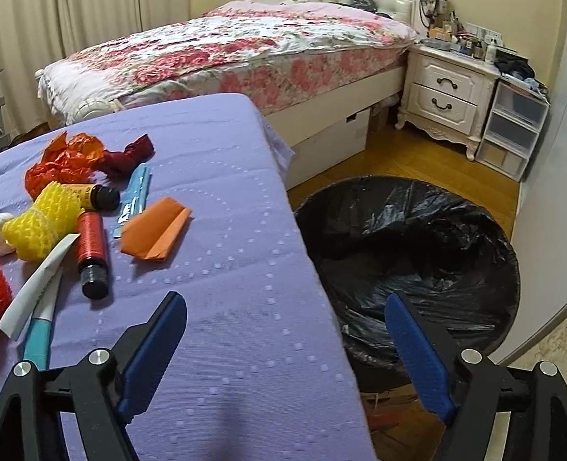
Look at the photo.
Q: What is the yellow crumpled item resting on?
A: It is resting on the table, among other small items.
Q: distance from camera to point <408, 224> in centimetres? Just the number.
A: 36.4
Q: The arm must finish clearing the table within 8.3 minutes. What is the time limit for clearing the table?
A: The time limit is 8.3 minutes.
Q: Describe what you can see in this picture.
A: A gripper is over a table with a purple cloth and a pile of colourful small items on its left, with a black-lined bin on the floor to the right and a bed and white cabinet behind.
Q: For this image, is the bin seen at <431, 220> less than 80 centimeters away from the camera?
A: Yes.
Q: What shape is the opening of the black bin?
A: The opening of the black bin is round.
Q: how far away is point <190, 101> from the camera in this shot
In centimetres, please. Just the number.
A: 41.1
